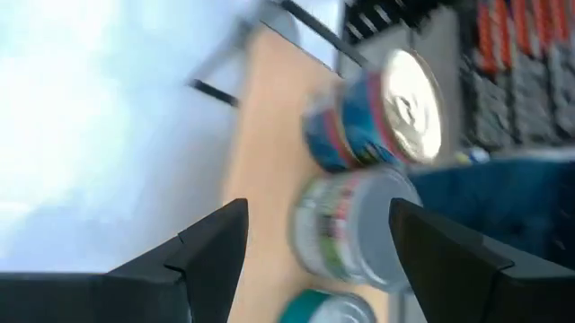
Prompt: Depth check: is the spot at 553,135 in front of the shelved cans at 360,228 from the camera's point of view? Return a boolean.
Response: false

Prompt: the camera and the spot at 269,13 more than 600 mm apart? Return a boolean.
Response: false

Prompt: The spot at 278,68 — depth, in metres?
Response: Somewhere near 0.241 m.

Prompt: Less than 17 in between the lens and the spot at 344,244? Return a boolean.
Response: true

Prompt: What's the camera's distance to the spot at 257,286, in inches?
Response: That's 7.9 in.

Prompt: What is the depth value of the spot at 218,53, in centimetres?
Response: Somewhere near 37.9 cm.

